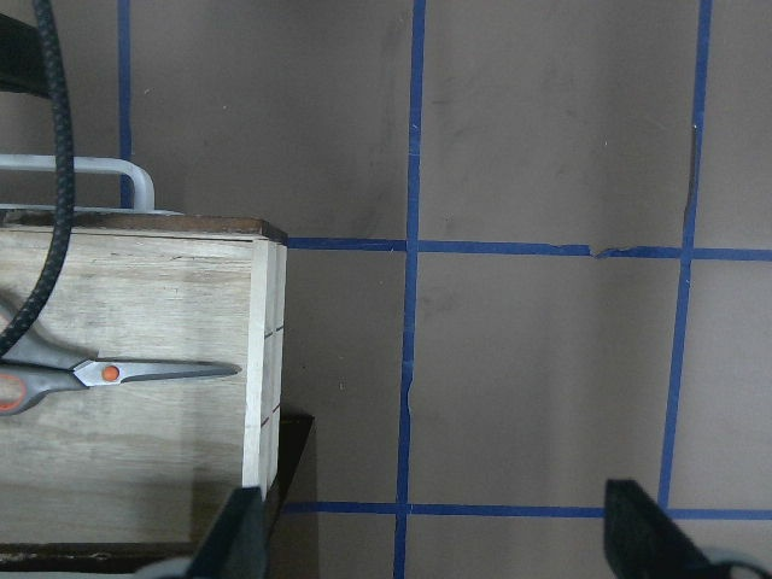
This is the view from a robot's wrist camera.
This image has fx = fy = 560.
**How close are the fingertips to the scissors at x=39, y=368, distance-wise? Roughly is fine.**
About 0.31 metres.

